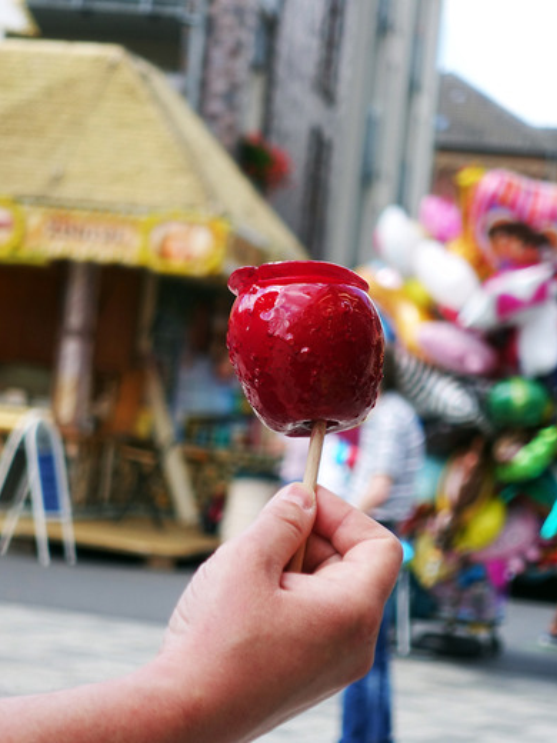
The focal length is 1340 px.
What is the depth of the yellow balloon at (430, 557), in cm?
796.5
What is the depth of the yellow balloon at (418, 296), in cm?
793.8
